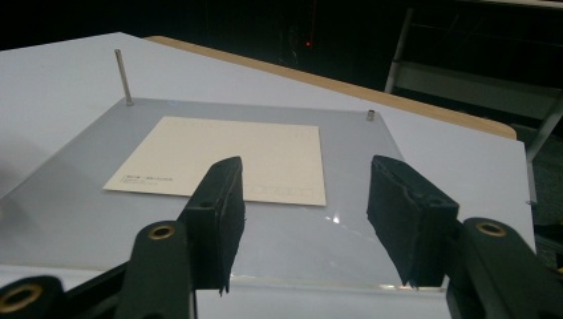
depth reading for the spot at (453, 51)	153.7 cm
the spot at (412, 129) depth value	35.7 cm
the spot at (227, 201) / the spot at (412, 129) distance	33.3 cm
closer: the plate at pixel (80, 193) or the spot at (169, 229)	the spot at (169, 229)
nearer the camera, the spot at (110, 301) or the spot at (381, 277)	the spot at (110, 301)
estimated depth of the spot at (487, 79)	142.3 cm
